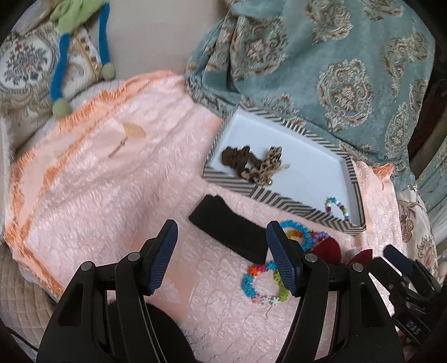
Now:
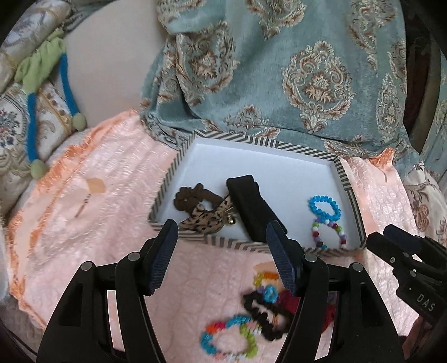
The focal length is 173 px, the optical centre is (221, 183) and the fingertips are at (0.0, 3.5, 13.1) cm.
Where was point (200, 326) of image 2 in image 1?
[242, 269]
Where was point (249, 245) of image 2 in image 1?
[286, 201]
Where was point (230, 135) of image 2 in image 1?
[269, 114]
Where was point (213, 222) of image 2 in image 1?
[256, 179]
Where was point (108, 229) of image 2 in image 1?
[156, 169]
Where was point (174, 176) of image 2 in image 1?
[221, 137]
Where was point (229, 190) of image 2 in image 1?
[271, 156]
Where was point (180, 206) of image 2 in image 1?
[227, 162]
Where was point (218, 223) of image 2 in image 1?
[260, 181]
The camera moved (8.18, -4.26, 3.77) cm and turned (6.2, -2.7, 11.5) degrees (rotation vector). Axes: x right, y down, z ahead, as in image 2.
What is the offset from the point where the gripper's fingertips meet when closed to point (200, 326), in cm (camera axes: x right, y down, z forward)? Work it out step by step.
In image 1: (242, 269)
Lens distortion: too large to triangulate
Depth by eye ≈ 14.3 cm
Right of the camera ≈ -2.4 cm
Down from the camera ≈ 16.2 cm
Offset = (right, down, depth) − fingertips = (-2.4, 16.2, 14.3) − (0.0, 3.5, 13.1) = (-2.4, 12.7, 1.2) cm
Between the fingers? no
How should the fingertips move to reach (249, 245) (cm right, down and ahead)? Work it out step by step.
In image 1: (286, 201)
Lens distortion: too large to triangulate
Depth by eye ≈ 19.7 cm
Right of the camera ≈ 3.4 cm
Down from the camera ≈ 7.5 cm
Offset = (right, down, depth) − fingertips = (3.4, 7.5, 19.7) − (0.0, 3.5, 13.1) = (3.4, 4.0, 6.6) cm
Between the fingers? no
